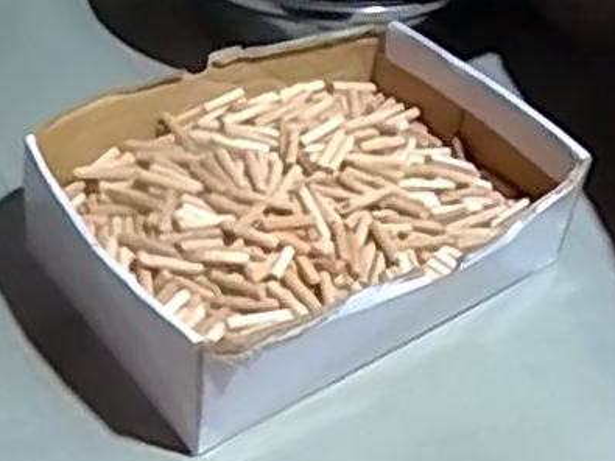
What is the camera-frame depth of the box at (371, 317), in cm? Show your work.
Edges: (99, 342), (534, 109)
Physical size across the line of sight ≈ 25.1 cm
Size in the image = sqrt((534 - 99)^2 + (342 - 109)^2) = 493 px
Focal length ≈ 1010 px
Distance from the camera = focal length * physical size / size in the image = 1010 * 25.1 / 493 = 51.4 cm
